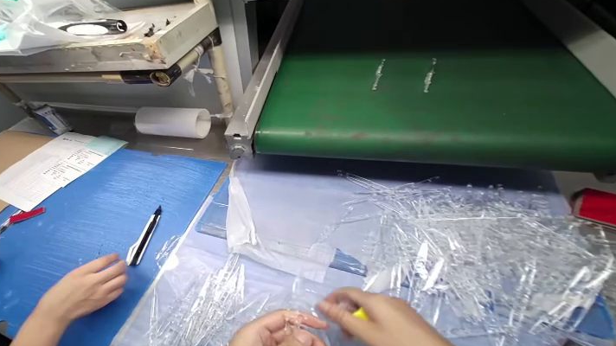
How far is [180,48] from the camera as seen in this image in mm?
333

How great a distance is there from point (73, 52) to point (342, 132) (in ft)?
1.330

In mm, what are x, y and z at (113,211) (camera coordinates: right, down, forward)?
(-366, 101, 441)

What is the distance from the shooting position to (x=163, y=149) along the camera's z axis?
1.914 feet

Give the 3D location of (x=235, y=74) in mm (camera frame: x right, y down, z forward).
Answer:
(-141, -263, 538)

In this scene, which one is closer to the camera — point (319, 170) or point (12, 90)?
point (319, 170)

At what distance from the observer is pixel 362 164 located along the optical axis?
0.572 metres

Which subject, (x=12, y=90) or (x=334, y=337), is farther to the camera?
(x=12, y=90)

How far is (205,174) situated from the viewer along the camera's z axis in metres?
0.527

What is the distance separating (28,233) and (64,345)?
0.281 m

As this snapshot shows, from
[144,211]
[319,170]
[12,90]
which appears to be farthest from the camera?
[12,90]

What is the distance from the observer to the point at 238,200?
474 millimetres

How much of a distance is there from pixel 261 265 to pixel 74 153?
58.9 centimetres

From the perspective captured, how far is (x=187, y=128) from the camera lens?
0.565 meters

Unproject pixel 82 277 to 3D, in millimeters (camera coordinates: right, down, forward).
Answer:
(-278, 179, 272)

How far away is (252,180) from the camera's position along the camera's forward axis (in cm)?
51.2

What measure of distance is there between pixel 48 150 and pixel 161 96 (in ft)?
1.207

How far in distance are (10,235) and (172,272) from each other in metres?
0.366

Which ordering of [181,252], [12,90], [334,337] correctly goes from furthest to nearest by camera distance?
1. [12,90]
2. [181,252]
3. [334,337]

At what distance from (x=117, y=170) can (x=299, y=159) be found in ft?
1.323

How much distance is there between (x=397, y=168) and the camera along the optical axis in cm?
58.0

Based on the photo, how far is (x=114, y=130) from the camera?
63.5 centimetres
